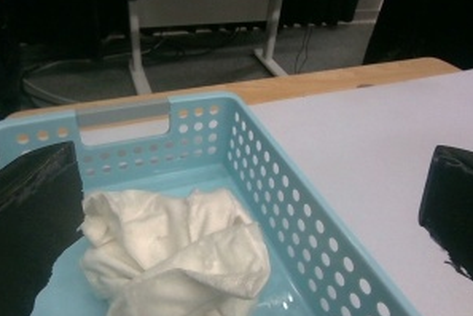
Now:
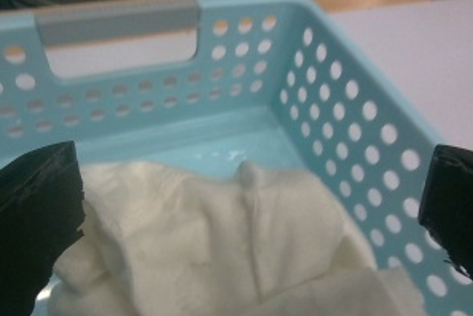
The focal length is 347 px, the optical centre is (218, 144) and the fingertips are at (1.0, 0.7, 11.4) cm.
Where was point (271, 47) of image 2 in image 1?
[217, 124]
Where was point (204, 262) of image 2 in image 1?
[164, 235]
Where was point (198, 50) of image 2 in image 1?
[170, 127]
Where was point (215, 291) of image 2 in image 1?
[169, 248]
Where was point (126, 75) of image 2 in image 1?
[125, 144]
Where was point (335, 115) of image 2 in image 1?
[254, 163]
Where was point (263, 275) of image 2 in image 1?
[192, 234]
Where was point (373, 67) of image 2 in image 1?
[267, 132]
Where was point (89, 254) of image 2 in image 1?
[103, 227]
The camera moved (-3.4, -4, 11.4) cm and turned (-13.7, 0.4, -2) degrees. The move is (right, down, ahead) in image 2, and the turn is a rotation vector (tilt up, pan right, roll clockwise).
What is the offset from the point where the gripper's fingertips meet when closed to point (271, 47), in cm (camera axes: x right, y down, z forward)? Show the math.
Match in image 1: (217, 124)
Lens distortion: small
Corrected for the turn = (217, 124) rotated by (13.7, -0.4, 2) degrees = (217, 38)
Shift in x = 217 - 271 = -54 px
Pixels from centre = 217 - 218 = -1 px
Depth = (focal length · move right - pixels from centre · move ahead) / shift = (347 · (-3.4) - (-1) · 11.4) / (-54) = (-1179.8 - (-11.4)) / (-54) = -1168.4 / (-54) = 21.6 cm
Right of the camera = (x - centre x) · depth / focal length = (271 - 218) · 21.6 / 347 = 3.3 cm
Down from the camera = (y - centre y) · depth / focal length = (47 - 144) · 21.6 / 347 = -6.0 cm
From the fingertips = (right, down, depth) - fingertips = (3.3, -6.0, 21.6) - (1.0, 0.7, 11.4) = (2.3, -6.7, 10.2) cm
Would the fingertips close on that exact spot? no
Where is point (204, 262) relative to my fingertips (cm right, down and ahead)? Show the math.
Match in image 1: (164, 235)
Lens distortion: small
Corrected for the turn = (164, 235) rotated by (13.7, -0.4, 2) degrees = (162, 148)
Shift in y = 148 - 262 = -114 px
Pixels from centre = 148 - 144 = 4 px
Depth = (focal length · move down - pixels from centre · move ahead) / shift = (347 · (-4) - 4 · 11.4) / (-114) = (-1388 - 45.6) / (-114) = -1433.6 / (-114) = 12.6 cm
Right of the camera = (x - centre x) · depth / focal length = (204 - 218) · 12.6 / 347 = -0.5 cm
Down from the camera = (y - centre y) · depth / focal length = (262 - 144) · 12.6 / 347 = 4.3 cm
From the fingertips = (right, down, depth) - fingertips = (-0.5, 4.3, 12.6) - (1.0, 0.7, 11.4) = (-1.5, 3.6, 1.2) cm
Would the fingertips close on that exact spot? no
